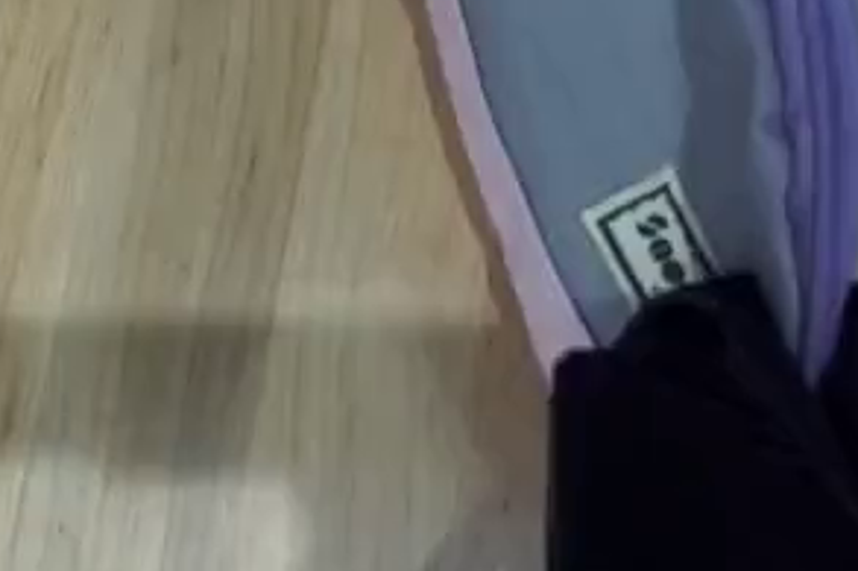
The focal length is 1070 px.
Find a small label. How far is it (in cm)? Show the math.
Position in the image: (645, 232)
Opposite edges: (608, 263), (692, 221)
Span in the image = √((692 - 608)² + (263 - 221)²) = 94 px
Physical span ≈ 1.8 cm
Depth = focal length × physical span / span in the image = 1070 × 1.8 / 94 = 20.5 cm
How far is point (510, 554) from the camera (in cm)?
24.9
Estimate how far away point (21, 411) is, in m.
0.23
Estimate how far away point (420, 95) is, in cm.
26.7
